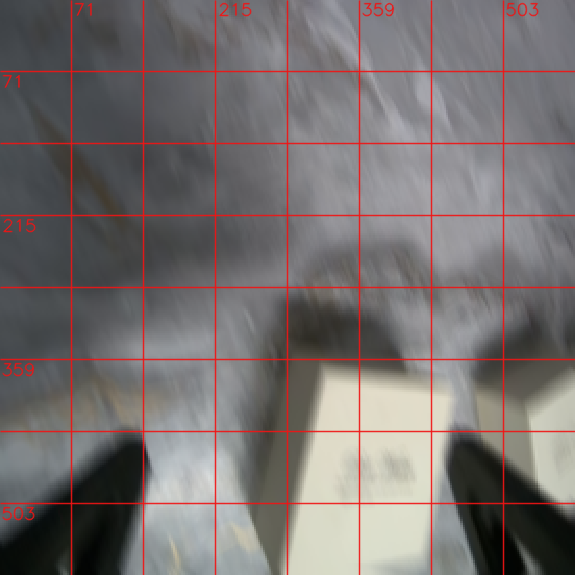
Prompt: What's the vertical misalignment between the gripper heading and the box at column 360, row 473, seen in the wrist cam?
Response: down: 1.7 inches

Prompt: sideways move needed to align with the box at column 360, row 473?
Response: right: 1.0 inches

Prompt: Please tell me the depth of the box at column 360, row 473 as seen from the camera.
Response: 5.3 inches

